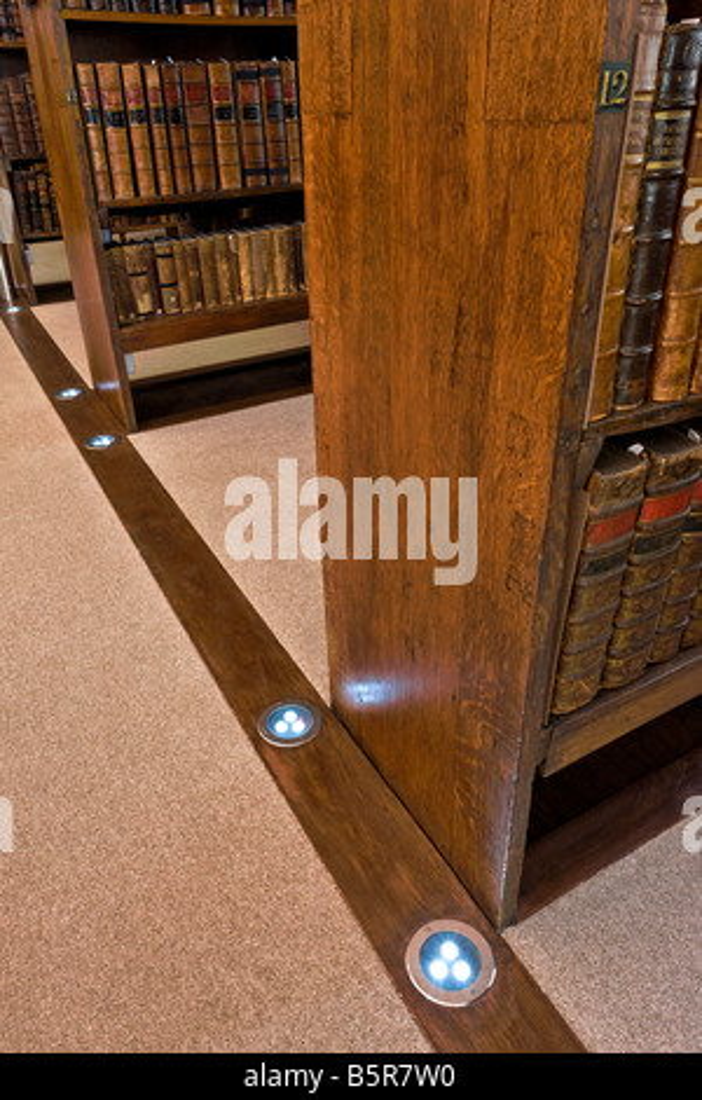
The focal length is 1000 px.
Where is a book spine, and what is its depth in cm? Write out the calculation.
Pixel: (94, 129)
Endpoints: (83, 64), (106, 200)
Apparent size = sqrt((106 - 83)^2 + (200 - 64)^2) = 138 px
Actual size: about 34.0 cm
Depth = focal length * actual size / apparent size = 1000 * 34.0 / 138 = 246.4 cm
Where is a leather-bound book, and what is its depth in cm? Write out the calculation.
Pixel: (600, 574)
Endpoints: (569, 712), (625, 450)
Apparent size = sqrt((625 - 569)^2 + (712 - 450)^2) = 268 px
Actual size: about 33.7 cm
Depth = focal length * actual size / apparent size = 1000 * 33.7 / 268 = 125.7 cm
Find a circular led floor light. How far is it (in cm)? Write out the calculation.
Pixel: (450, 965)
Endpoints: (417, 935), (485, 993)
Apparent size = sqrt((485 - 417)^2 + (993 - 935)^2) = 89 px
Actual size: about 12.6 cm
Depth = focal length * actual size / apparent size = 1000 * 12.6 / 89 = 141.6 cm
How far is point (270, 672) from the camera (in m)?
1.89
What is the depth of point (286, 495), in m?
2.50
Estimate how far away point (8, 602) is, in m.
2.10
